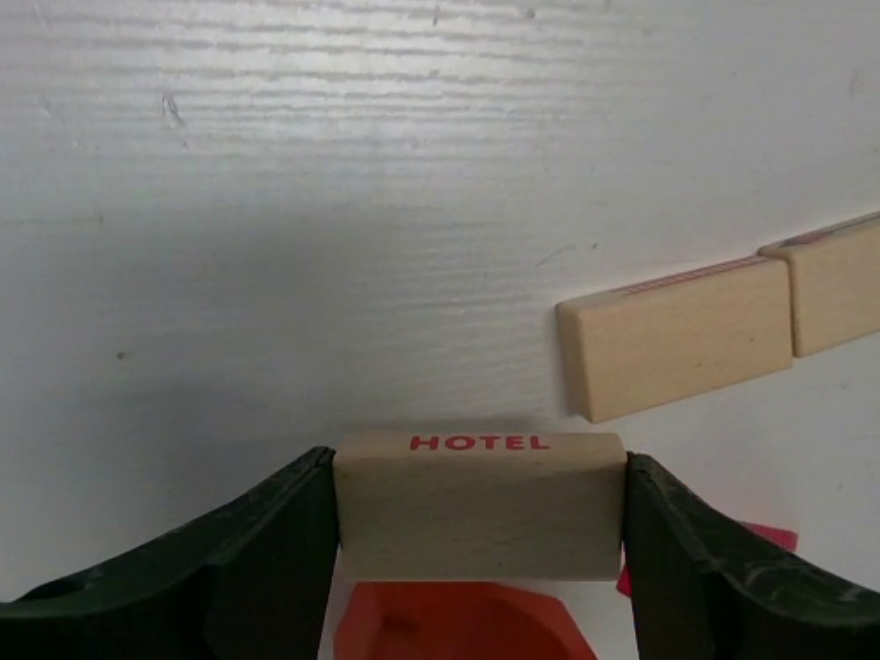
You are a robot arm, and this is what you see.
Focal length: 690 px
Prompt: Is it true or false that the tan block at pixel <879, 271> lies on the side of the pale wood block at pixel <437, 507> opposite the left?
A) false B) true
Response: B

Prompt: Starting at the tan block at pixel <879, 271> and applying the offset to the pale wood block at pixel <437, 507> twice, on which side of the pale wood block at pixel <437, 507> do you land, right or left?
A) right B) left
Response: B

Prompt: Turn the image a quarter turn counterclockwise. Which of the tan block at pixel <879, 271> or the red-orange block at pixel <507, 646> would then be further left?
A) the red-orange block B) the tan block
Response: B

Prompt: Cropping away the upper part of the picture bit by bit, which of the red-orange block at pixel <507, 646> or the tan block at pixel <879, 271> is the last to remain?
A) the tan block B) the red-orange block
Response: B

